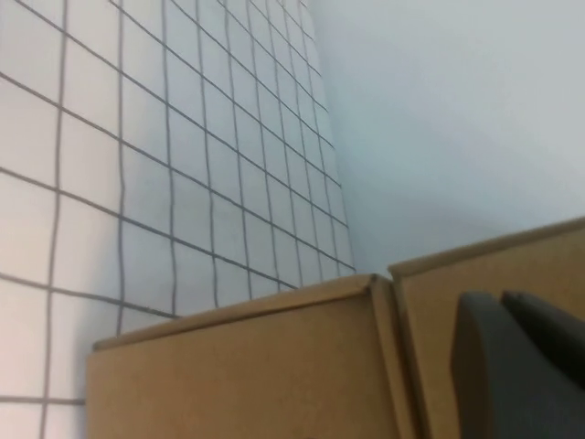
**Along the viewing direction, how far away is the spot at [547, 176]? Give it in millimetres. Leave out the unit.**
543

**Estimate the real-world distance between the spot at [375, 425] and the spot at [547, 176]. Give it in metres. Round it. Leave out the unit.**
0.46

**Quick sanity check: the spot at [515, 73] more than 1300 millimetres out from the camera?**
No.

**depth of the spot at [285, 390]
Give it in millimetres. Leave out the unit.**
180

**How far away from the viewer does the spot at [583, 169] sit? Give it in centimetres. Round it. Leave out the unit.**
53

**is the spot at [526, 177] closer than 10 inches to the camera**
No.

